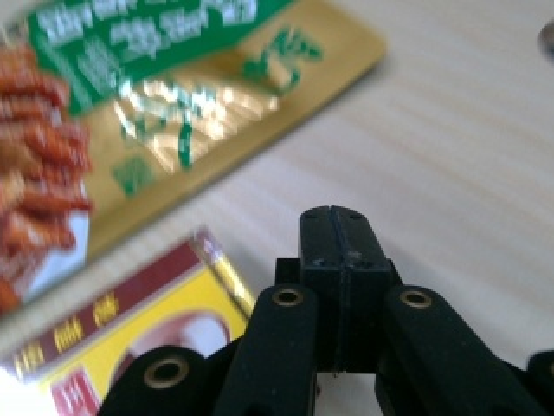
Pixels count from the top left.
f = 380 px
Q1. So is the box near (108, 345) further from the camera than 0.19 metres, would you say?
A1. No.

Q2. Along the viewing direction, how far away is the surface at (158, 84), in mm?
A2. Close to 173 millimetres.

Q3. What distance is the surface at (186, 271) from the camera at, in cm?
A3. 11.1 centimetres.

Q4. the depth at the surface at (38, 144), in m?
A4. It's 0.157 metres away.

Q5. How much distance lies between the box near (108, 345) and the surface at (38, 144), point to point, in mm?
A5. About 98 millimetres, straight-line.

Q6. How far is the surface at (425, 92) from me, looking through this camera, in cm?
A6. It's about 17.2 centimetres away.

